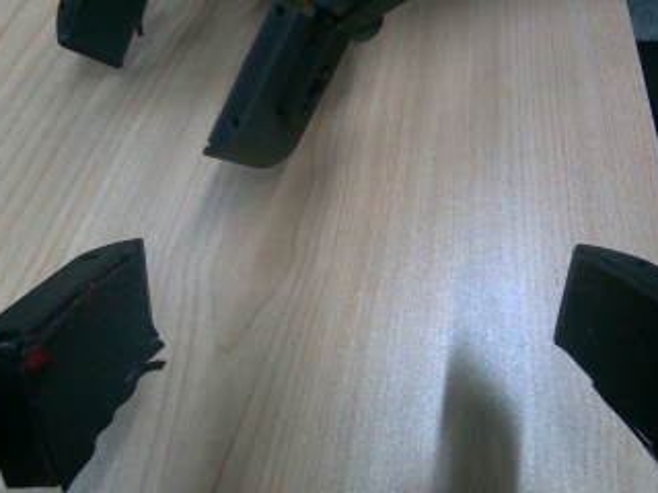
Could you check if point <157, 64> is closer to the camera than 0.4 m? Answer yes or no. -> yes
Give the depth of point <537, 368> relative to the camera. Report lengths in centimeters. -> approx. 12.0 cm
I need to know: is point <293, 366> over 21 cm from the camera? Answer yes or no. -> no
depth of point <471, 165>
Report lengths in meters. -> approx. 0.152 m
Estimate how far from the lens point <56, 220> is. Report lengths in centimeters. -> approx. 13.5 cm
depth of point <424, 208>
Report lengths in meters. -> approx. 0.143 m
